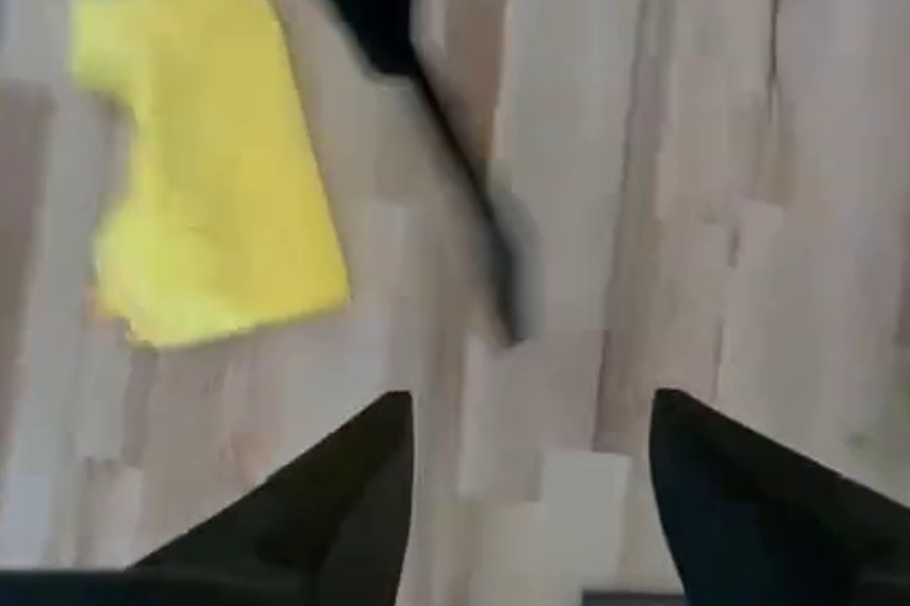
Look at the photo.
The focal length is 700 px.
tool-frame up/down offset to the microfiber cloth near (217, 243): 43mm down
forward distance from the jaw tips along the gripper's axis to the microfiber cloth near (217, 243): 265mm
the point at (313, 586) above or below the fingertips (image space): below
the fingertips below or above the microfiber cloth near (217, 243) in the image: below
